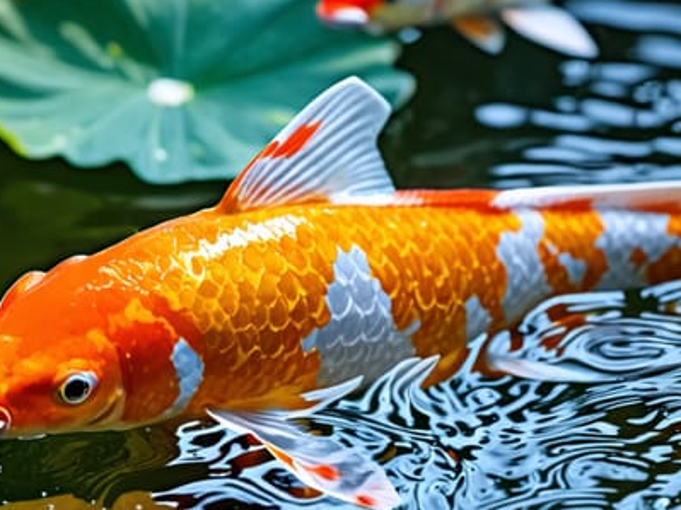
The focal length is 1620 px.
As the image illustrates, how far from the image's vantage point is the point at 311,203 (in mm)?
1748

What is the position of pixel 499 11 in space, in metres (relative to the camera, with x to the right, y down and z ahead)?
(0.24, -0.37, 2.48)

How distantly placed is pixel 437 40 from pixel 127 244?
49.6 inches

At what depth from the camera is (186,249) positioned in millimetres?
1618

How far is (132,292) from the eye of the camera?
5.11 feet

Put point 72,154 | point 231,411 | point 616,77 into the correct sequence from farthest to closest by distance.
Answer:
point 616,77 → point 72,154 → point 231,411

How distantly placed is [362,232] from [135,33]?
0.82 m

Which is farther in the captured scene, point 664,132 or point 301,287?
point 664,132

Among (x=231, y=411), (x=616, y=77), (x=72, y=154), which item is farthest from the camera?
(x=616, y=77)

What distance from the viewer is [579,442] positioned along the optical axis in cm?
172

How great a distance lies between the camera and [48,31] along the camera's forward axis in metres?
2.42

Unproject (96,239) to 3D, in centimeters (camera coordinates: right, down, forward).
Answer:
(-33, -2, 216)

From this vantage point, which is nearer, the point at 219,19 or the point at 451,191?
the point at 451,191

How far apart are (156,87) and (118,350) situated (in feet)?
2.83

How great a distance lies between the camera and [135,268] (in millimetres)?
1583

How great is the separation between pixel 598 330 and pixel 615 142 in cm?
56

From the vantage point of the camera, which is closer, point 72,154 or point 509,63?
point 72,154

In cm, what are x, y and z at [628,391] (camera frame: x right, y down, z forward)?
(32, 15, 181)

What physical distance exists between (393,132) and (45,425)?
1.07 metres

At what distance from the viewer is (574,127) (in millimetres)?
2454

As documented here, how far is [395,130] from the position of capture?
97.1 inches

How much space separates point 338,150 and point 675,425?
46 cm

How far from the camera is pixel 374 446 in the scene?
170cm
